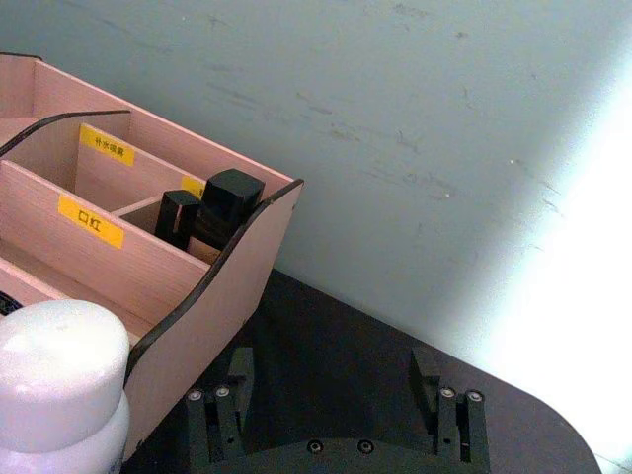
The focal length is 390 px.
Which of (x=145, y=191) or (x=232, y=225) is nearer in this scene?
(x=232, y=225)

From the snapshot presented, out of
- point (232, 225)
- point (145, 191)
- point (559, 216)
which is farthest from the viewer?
point (559, 216)

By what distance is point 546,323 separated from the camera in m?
0.394

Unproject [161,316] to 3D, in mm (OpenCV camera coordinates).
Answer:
(-97, 51, 248)

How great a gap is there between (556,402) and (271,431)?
1.094 ft

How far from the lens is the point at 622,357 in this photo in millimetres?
385

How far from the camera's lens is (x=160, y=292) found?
0.240 metres

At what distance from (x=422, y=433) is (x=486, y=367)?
15.5 centimetres

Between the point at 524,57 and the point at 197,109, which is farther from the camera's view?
the point at 197,109

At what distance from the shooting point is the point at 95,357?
0.104m

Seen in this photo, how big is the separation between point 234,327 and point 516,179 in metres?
0.285

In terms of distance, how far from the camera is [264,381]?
11.80 inches

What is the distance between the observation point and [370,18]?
34.4 cm

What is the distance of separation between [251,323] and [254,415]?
9.4 centimetres

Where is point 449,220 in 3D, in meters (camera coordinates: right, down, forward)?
(0.136, -0.017, 0.386)

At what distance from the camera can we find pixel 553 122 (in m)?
0.333

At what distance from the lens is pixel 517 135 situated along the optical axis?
13.53 inches

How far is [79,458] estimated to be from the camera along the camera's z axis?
110 millimetres

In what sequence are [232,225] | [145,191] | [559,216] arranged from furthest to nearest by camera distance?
[559,216] → [145,191] → [232,225]

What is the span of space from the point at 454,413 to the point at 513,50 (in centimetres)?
31.4

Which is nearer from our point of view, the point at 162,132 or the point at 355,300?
the point at 162,132

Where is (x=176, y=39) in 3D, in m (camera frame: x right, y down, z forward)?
(-0.142, -0.206, 0.400)

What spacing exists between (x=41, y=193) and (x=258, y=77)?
0.753ft
